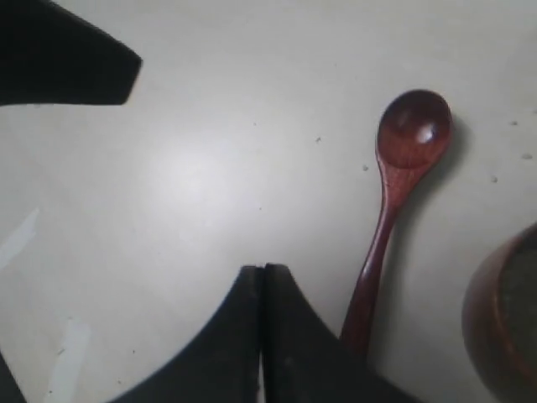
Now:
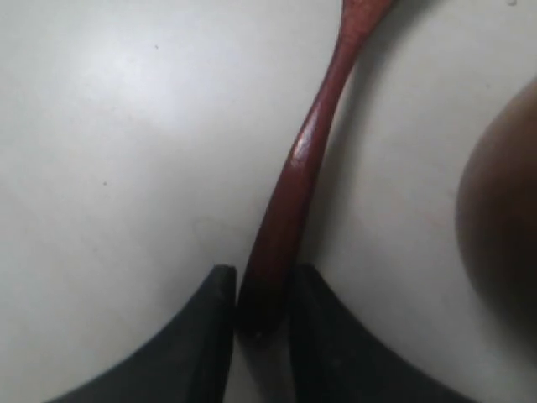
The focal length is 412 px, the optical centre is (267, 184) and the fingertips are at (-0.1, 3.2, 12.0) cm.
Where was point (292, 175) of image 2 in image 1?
[361, 290]
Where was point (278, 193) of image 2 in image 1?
[353, 302]
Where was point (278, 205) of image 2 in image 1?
[354, 310]
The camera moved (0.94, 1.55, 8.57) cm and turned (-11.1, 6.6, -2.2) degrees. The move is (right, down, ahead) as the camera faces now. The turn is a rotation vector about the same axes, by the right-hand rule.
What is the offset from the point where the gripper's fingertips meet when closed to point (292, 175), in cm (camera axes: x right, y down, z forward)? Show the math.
Match in image 1: (361, 290)
Lens distortion: small
Corrected for the turn = (361, 290) rotated by (11.1, -6.6, 2.2) degrees = (308, 209)
Parallax in y = 209 - 175 = 34 px
Pixels from centre = 209 - 184 = 25 px
Depth = (focal length * move down - pixels from centre * move ahead) / parallax = (412 * 1.55 - 25 * 8.57) / 34 = (638.6 - 214.25) / 34 = 424.35 / 34 = 12.5 cm
Right of the camera = (x - centre x) * depth / focal length = (292 - 267) * 12.5 / 412 = 0.8 cm
Down from the camera = (y - centre y) * depth / focal length = (175 - 184) * 12.5 / 412 = -0.3 cm
Offset = (right, down, depth) - fingertips = (0.8, -0.3, 12.5) - (-0.1, 3.2, 12.0) = (0.9, -3.5, 0.5) cm
Would closing now pinch that exact spot? no
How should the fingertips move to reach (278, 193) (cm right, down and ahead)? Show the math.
Match in image 1: (353, 302)
Lens distortion: small
Corrected for the turn = (353, 302) rotated by (11.1, -6.6, 2.2) degrees = (299, 220)
Parallax in y = 220 - 193 = 27 px
Pixels from centre = 220 - 184 = 36 px
Depth = (focal length * move down - pixels from centre * move ahead) / parallax = (412 * 1.55 - 36 * 8.57) / 27 = (638.6 - 308.52) / 27 = 330.08 / 27 = 12.2 cm
Right of the camera = (x - centre x) * depth / focal length = (278 - 267) * 12.2 / 412 = 0.3 cm
Down from the camera = (y - centre y) * depth / focal length = (193 - 184) * 12.2 / 412 = 0.3 cm
Offset = (right, down, depth) - fingertips = (0.3, 0.3, 12.2) - (-0.1, 3.2, 12.0) = (0.4, -2.9, 0.2) cm
Would closing now pinch that exact spot? no
